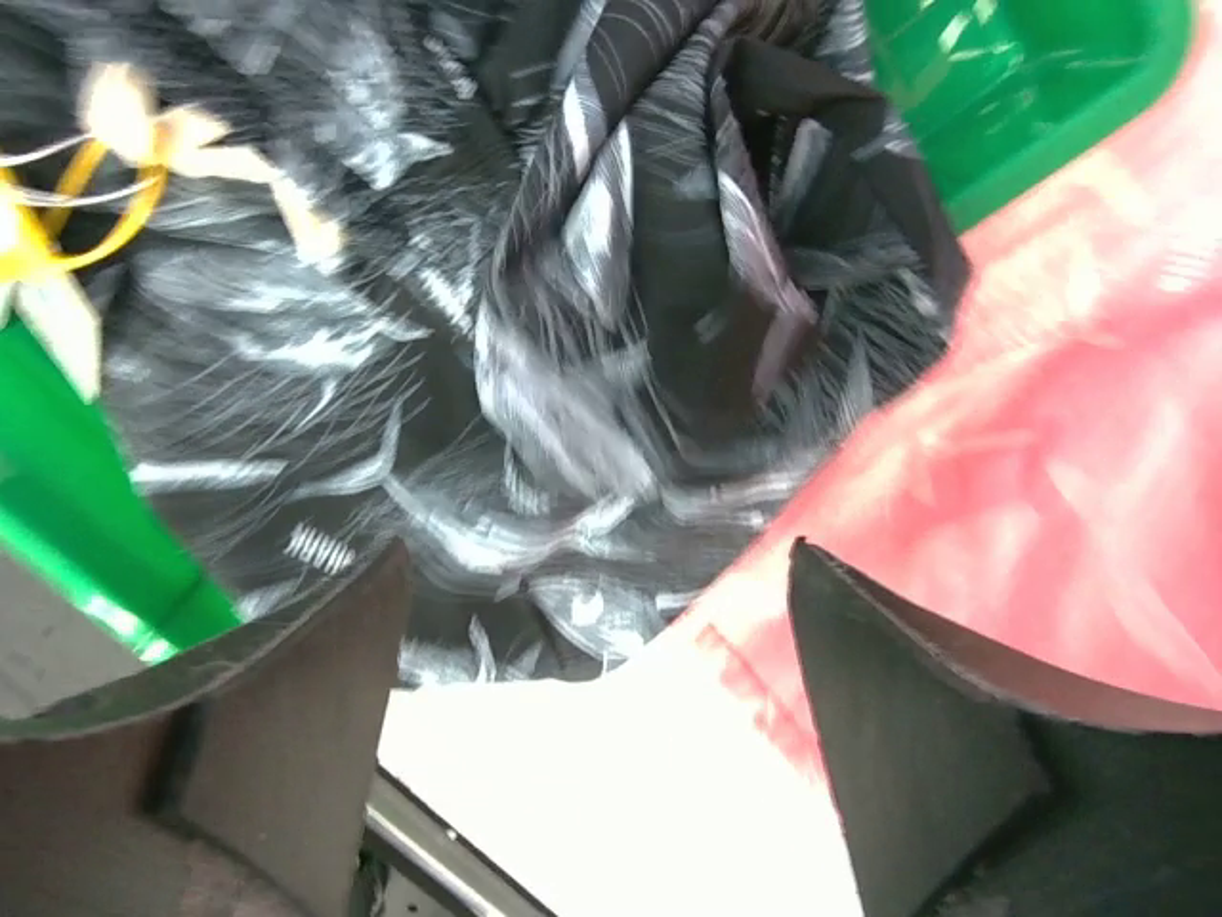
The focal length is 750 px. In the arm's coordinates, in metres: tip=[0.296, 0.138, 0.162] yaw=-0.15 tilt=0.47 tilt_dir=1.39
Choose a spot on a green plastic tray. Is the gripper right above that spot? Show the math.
Green plastic tray: pixel (1007, 86)
Spot straight below the gripper: (597, 502)
Error right in the image ≈ 0.129 m
Error up in the image ≈ 0.094 m
Image right, in the arm's axes = (cos(yaw), sin(yaw)) = (cos(-0.15), sin(-0.15)) = (0.989, -0.149)
Image up, in the arm's axes = (-sin(yaw), cos(yaw)) = (0.149, 0.989)
Move = error right × image right + error up × image up = 0.129 × (0.989, -0.149) + 0.094 × (0.149, 0.989) = (0.142, 0.074) m
Target = tip + move = (0.296, 0.138) + (0.142, 0.074) = (0.438, 0.212) m
Distance to move = √(0.142² + 0.074²) = 0.160 m
Lined up (within 0.02 m)? 0.160 ≥ 0.02, so no
